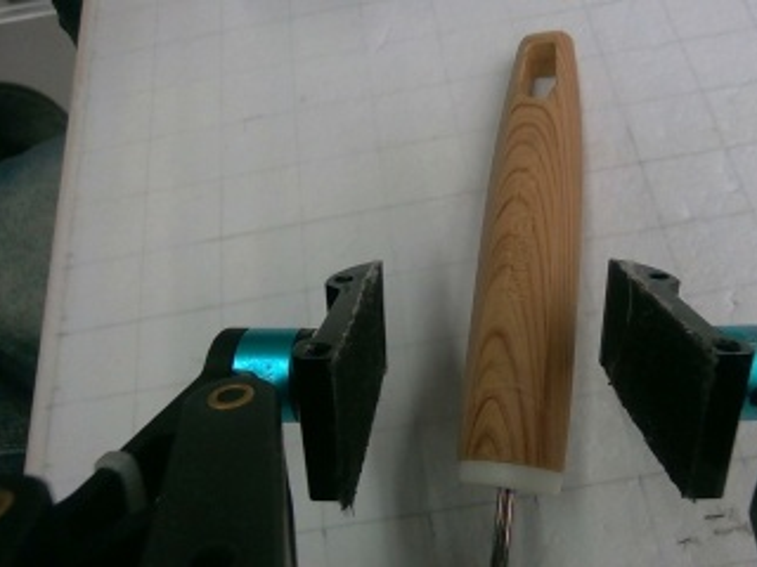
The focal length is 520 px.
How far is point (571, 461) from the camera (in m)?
0.116
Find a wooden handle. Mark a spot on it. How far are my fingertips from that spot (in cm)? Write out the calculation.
Where the fingertips would meet: pixel (483, 321), depth ≈ 11.2 cm
Wooden handle: pixel (521, 353), depth ≈ 10.2 cm
Forward = object depth − fingertip depth = 10.2 − 11.2 = -1.0 cm
Right of the fingertips ≈ 0.7 cm
Down from the fingertips ≈ 0.6 cm
Straight-line distance = √(forward² + right² + down²) = √((-1.0)² + 0.7² + 0.6²) = 1.4 cm
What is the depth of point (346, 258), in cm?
13.9
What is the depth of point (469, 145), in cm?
14.8
